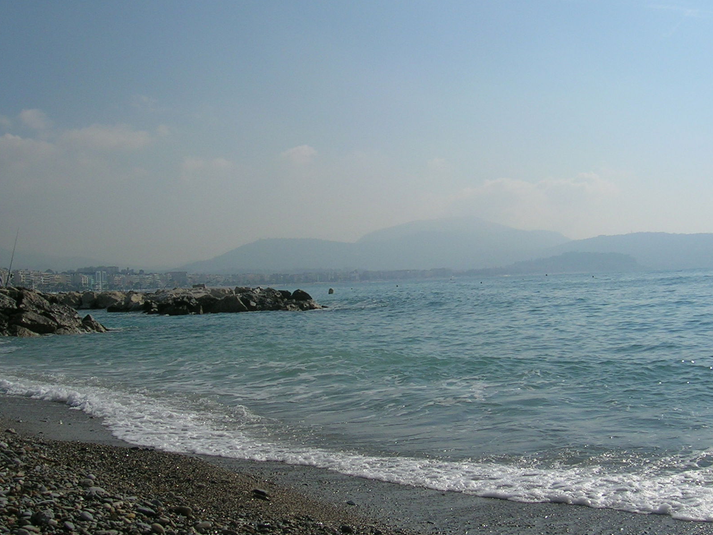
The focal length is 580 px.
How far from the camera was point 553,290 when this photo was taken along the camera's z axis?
181 feet

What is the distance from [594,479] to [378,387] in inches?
242

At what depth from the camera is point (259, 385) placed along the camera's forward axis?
12.9m

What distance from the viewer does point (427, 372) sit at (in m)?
13.4

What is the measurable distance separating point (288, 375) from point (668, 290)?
126ft

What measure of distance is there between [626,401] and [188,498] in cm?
756

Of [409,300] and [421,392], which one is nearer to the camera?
[421,392]

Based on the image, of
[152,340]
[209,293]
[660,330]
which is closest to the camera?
[660,330]

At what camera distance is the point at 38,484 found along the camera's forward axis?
5.01 m

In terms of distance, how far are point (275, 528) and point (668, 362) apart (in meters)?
11.2

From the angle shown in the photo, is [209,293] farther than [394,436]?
Yes

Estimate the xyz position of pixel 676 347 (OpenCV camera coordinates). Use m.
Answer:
(8.50, 2.12, 14.85)

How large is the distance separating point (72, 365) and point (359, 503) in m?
14.5

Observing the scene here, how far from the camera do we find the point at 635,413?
8.79m

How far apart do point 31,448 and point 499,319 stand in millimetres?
22544

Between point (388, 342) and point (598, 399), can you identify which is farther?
point (388, 342)

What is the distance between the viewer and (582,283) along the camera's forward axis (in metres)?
72.9

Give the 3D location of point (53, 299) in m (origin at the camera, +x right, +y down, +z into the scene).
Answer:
(-20.75, 2.26, 40.92)

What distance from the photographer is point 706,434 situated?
24.5ft

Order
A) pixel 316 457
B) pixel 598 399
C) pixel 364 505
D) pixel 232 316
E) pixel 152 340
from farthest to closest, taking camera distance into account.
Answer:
1. pixel 232 316
2. pixel 152 340
3. pixel 598 399
4. pixel 316 457
5. pixel 364 505

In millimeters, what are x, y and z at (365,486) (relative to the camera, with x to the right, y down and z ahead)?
(100, 2311, 6050)

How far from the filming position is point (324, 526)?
4.71m

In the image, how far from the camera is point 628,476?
19.9 ft
